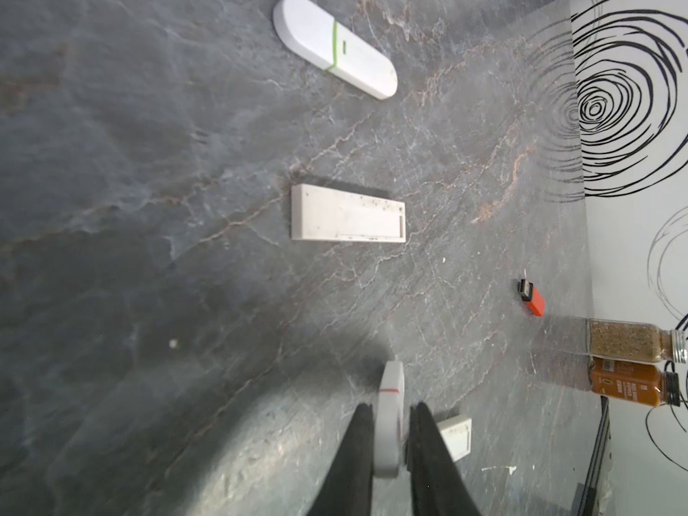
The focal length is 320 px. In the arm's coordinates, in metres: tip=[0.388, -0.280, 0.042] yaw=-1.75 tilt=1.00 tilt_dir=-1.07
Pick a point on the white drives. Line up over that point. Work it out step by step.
White drives: pixel (347, 214)
Spot straight below the gripper: (388, 415)
Gap right in the image ≈ 0.005 m, ignoring height (the point only appears left of the landing spot because of the viewpoint)
Gap up in the image ≈ 0.061 m
Image right, in the arm's axes = (cos(yaw), sin(yaw)) = (cos(-1.75), sin(-1.75)) = (-0.178, -0.984)
Image up, in the arm's axes = (-sin(yaw), cos(yaw)) = (0.984, -0.178)
Move = gap right × image right + gap up × image up = 0.005 × (-0.178, -0.984) + 0.061 × (0.984, -0.178) = (0.059, -0.016) m
Target = tip + move = (0.388, -0.280) + (0.059, -0.016) = (0.447, -0.296) m
Length of the move = √(0.059² + (-0.016)²) = 0.061 m
Lined up already (within 0.02 m)? 0.061 ≥ 0.02, so no
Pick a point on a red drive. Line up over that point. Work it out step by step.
Red drive: pixel (532, 298)
Spot straight below the gripper: (388, 415)
Gap right in the image ≈ 0.221 m
Gap up in the image ≈ 0.015 m
Image right, in the arm's axes = (cos(yaw), sin(yaw)) = (cos(-1.75), sin(-1.75)) = (-0.178, -0.984)
Image up, in the arm's axes = (-sin(yaw), cos(yaw)) = (0.984, -0.178)
Move = gap right × image right + gap up × image up = 0.221 × (-0.178, -0.984) + 0.015 × (0.984, -0.178) = (-0.025, -0.220) m
Target = tip + move = (0.388, -0.280) + (-0.025, -0.220) = (0.363, -0.500) m
Length of the move = √((-0.025)² + (-0.220)²) = 0.221 m
Lined up already (within 0.02 m)? 0.221 ≥ 0.02, so no
